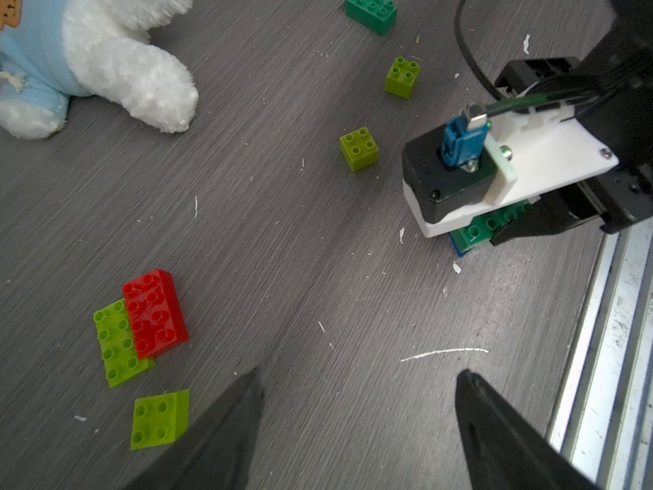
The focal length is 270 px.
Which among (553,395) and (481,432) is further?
(553,395)

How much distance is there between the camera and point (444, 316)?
242 millimetres

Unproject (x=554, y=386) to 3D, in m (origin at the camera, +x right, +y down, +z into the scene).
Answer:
(0.196, 0.113, 0.218)

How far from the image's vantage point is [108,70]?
0.923 feet

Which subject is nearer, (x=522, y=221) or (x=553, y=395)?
(x=522, y=221)

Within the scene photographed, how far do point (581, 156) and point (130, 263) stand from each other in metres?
0.355

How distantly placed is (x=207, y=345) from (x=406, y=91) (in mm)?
322

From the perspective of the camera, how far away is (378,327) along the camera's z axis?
245 millimetres

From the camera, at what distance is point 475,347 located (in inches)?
9.17

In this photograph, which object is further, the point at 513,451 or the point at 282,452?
the point at 282,452

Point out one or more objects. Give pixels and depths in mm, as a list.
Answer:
- blue brick (462, 249): 217 mm
- small lime brick (359, 148): 273 mm
- loose lime brick (160, 418): 225 mm
- red brick (155, 314): 247 mm
- long lime brick (113, 352): 248 mm

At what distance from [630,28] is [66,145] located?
0.475 meters

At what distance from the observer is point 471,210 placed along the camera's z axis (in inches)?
4.76

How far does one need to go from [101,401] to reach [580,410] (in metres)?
0.399

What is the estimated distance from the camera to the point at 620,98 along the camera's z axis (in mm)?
105

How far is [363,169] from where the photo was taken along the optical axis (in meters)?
0.292

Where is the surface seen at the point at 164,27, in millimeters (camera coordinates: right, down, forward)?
(-212, -270, 377)

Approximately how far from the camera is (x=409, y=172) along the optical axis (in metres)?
0.120
